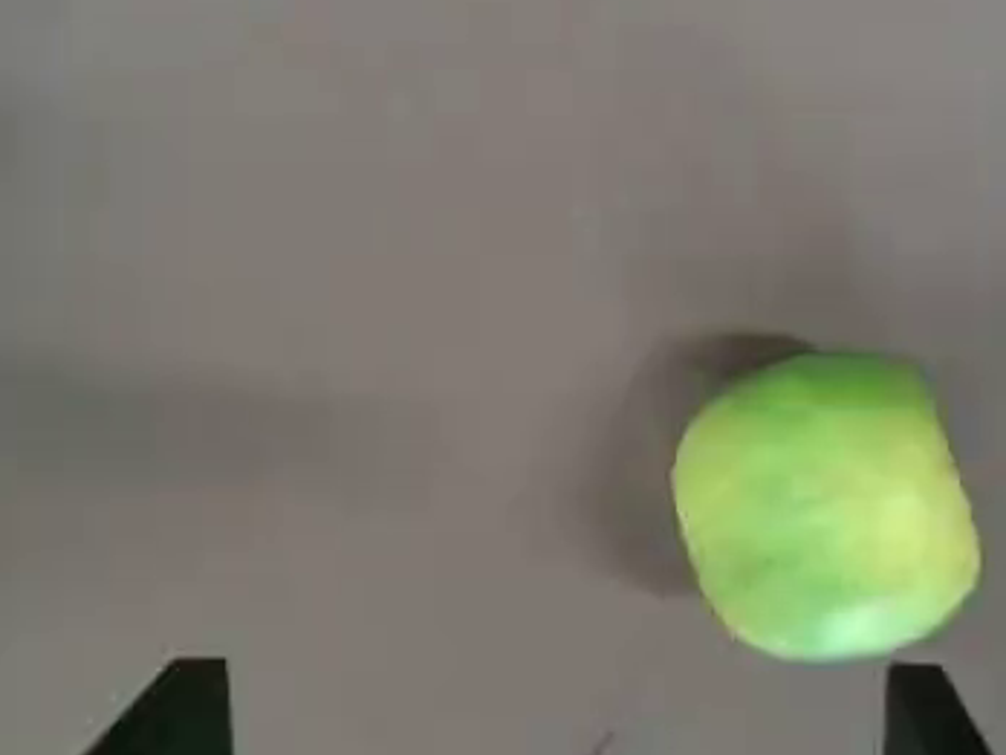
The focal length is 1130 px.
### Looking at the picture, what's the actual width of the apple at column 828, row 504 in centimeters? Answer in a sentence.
The apple at column 828, row 504 is approximately 7.1 centimeters in width.

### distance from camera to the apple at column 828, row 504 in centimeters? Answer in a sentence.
The depth of the apple at column 828, row 504 is 26.9 centimeters.

